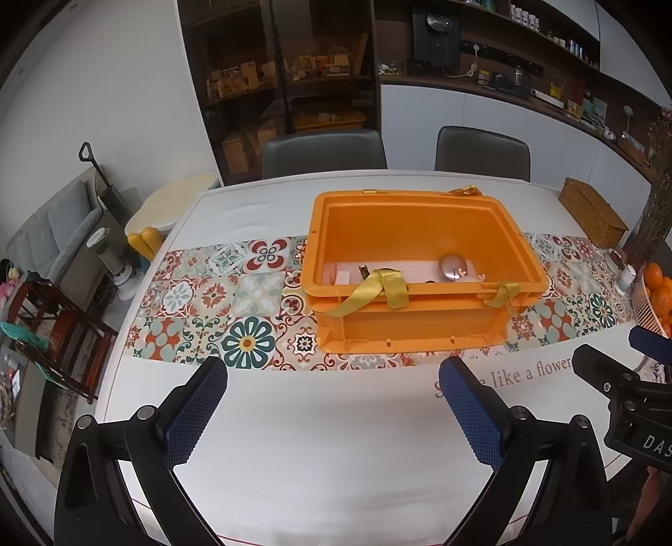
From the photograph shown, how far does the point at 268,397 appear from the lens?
32.9cm

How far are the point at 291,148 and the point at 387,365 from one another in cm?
67.2

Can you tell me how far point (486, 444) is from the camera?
62 millimetres

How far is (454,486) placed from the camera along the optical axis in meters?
0.223

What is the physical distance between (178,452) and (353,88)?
1.765m

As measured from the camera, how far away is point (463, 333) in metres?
0.334

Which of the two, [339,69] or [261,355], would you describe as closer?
[261,355]

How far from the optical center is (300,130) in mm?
1103

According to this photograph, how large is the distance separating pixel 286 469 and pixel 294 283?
1.003 feet

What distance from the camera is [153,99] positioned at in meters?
1.003

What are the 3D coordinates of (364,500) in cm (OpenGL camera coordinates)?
(3.8, -25.9, -23.1)

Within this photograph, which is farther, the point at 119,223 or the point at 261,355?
the point at 119,223

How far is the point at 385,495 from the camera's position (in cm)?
23.2

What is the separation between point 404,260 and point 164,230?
1267mm

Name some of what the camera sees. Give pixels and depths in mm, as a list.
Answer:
- orange plastic crate [416, 317]: 302 mm

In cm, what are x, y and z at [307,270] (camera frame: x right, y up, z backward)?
(-2.8, 1.7, -27.4)

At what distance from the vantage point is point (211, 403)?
9.0cm

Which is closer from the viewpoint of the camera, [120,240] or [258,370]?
[258,370]
